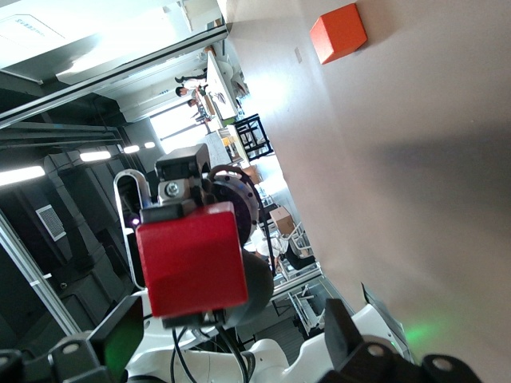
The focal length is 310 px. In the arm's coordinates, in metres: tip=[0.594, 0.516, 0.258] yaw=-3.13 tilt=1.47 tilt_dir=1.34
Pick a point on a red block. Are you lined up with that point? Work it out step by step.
Red block: at (338, 33)
Where the gripper would land if lowered straight down: right of the image
Error right in the image: about -0.218 m
Error up in the image: about -0.181 m
Image right, in the arm's axes = (cos(yaw), sin(yaw)) = (cos(-3.13), sin(-3.13)) = (-1.000, -0.012)
Image up, in the arm's axes = (-sin(yaw), cos(yaw)) = (0.012, -1.000)
Move = error right * image right + error up * image up = -0.218 * (-1.000, -0.012) + (-0.181) * (0.012, -1.000) = (0.216, 0.184) m
Goal = tip + move = (0.594, 0.516) + (0.216, 0.184) = (0.810, 0.700) m
Length of the move = sqrt(0.216^2 + 0.184^2) = 0.284 m
Lined up (within 0.02 m)? 0.284 >= 0.02, so no
